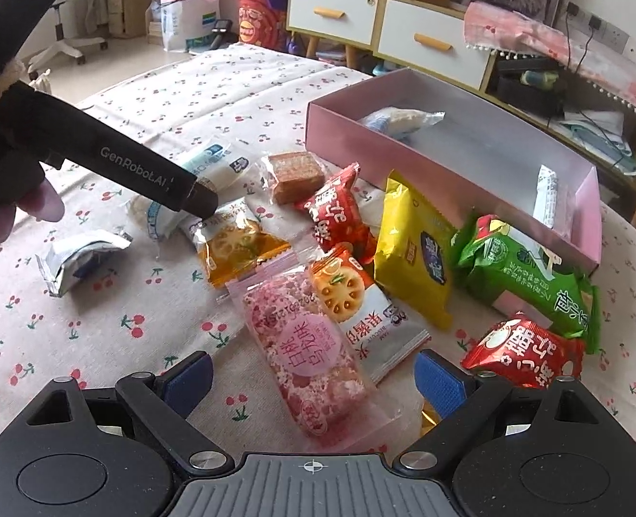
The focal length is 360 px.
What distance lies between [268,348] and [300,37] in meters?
1.437

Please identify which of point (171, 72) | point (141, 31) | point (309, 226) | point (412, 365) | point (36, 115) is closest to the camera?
point (36, 115)

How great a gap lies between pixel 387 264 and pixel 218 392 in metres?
0.104

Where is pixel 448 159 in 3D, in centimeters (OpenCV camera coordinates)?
(12.8, -9.9, 33.0)

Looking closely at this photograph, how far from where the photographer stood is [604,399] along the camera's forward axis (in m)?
0.169

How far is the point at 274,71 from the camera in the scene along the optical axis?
448 millimetres

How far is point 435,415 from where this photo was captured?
159 mm

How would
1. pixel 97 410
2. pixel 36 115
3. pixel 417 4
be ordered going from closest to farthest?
pixel 97 410 → pixel 36 115 → pixel 417 4

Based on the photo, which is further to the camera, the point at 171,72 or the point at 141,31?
the point at 141,31

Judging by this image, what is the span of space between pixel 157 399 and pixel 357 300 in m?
0.129

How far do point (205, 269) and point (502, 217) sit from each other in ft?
0.642

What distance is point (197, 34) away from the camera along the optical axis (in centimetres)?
150.5

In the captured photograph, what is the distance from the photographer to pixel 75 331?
0.542 feet

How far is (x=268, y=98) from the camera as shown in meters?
0.380

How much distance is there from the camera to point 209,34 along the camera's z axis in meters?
1.544

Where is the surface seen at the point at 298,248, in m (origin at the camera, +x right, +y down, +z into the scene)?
(-0.012, -0.006, 0.225)

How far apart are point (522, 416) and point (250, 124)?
1.084 feet

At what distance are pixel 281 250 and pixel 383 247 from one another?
5.8 centimetres

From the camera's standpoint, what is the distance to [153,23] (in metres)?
1.621

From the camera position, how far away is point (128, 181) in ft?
0.460

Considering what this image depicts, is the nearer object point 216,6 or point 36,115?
point 36,115

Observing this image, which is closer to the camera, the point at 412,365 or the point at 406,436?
the point at 406,436

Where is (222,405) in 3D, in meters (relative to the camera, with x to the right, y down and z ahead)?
(-0.045, 0.068, 0.154)
